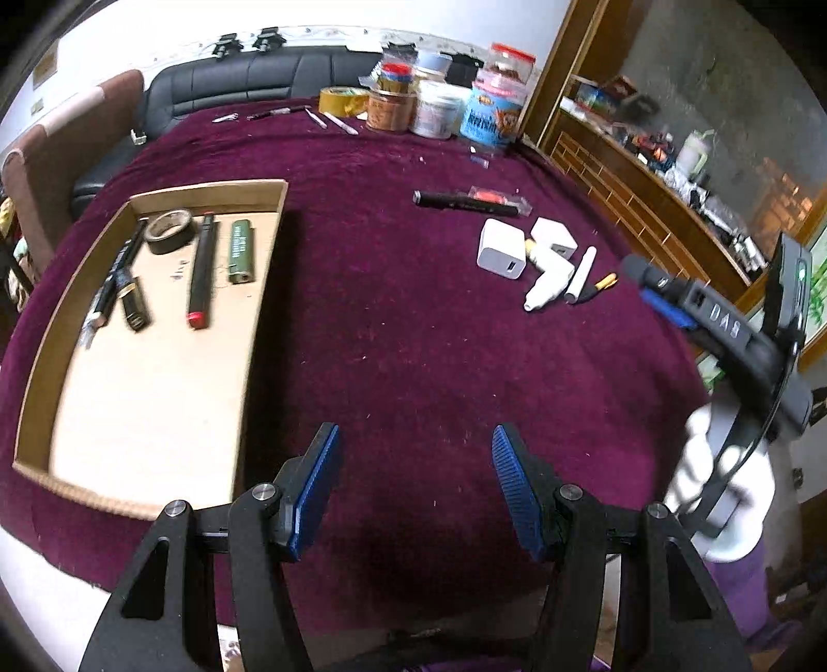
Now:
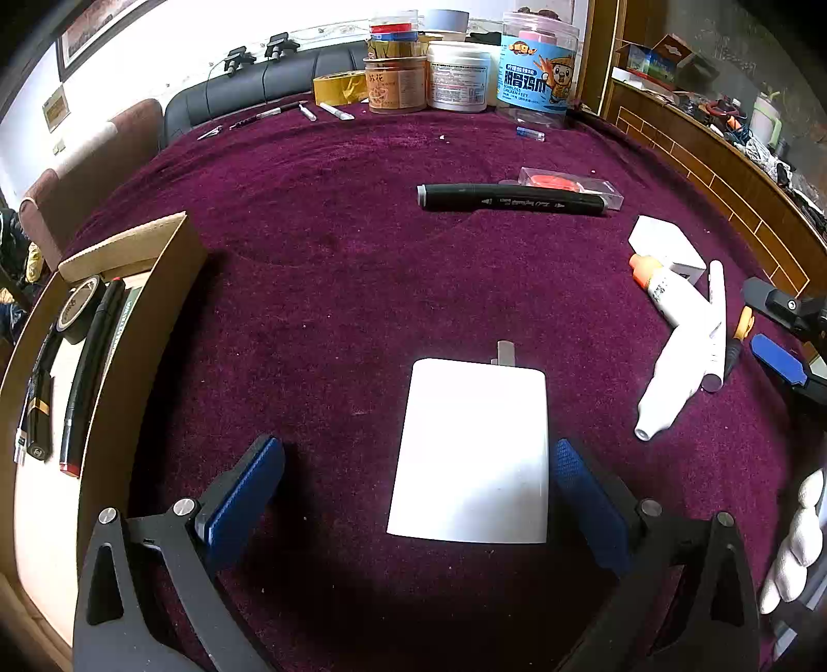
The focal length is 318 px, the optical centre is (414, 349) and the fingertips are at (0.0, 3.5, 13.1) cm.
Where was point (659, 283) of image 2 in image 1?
[537, 252]
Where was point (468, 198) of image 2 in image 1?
[441, 202]
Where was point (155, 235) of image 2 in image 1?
[254, 189]
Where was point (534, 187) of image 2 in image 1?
[477, 199]
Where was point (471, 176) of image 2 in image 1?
[440, 187]
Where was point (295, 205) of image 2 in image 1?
[338, 189]
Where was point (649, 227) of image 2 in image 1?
[544, 224]
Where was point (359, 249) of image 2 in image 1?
[384, 220]
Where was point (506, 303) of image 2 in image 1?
[460, 254]
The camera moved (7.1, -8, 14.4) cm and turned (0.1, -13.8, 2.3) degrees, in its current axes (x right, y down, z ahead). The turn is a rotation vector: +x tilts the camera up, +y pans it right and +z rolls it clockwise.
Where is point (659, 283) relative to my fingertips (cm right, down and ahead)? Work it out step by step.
In image 1: (537, 252)
Lens distortion: too large to triangulate
Depth ≈ 13.7 cm
Right of the camera ≈ 13.8 cm
Down from the camera ≈ -3.7 cm
From the fingertips = (right, down, depth) − fingertips = (13.8, -3.7, 13.7) − (0.0, 3.5, 13.1) = (13.8, -7.2, 0.6) cm
Between the fingers? no
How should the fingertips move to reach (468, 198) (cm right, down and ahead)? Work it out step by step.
In image 1: (441, 202)
Lens distortion: too large to triangulate
Depth ≈ 18.7 cm
Right of the camera ≈ 3.5 cm
Down from the camera ≈ -9.8 cm
From the fingertips = (right, down, depth) − fingertips = (3.5, -9.8, 18.7) − (0.0, 3.5, 13.1) = (3.5, -13.3, 5.6) cm
Between the fingers? no
